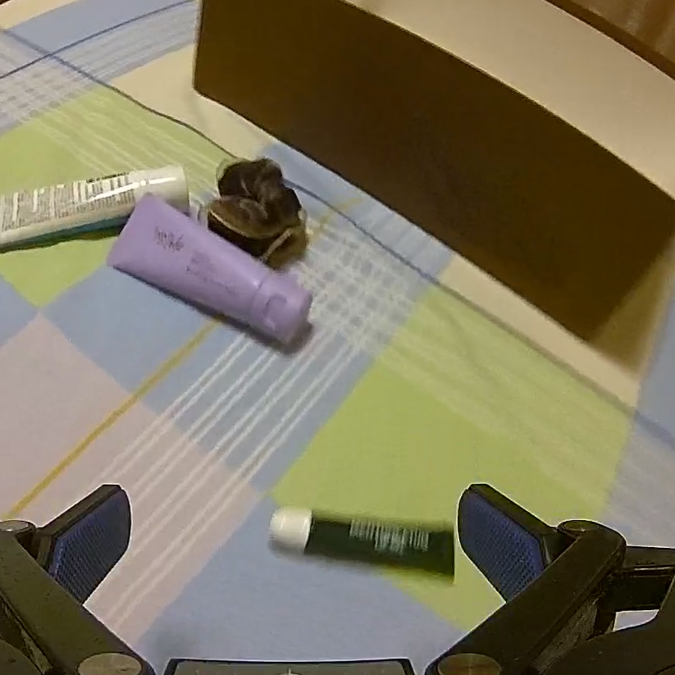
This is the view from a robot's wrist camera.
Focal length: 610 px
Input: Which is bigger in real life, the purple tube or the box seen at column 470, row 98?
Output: The box
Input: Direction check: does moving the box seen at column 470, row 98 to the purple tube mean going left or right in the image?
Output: Left
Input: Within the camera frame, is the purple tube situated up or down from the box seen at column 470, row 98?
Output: Down
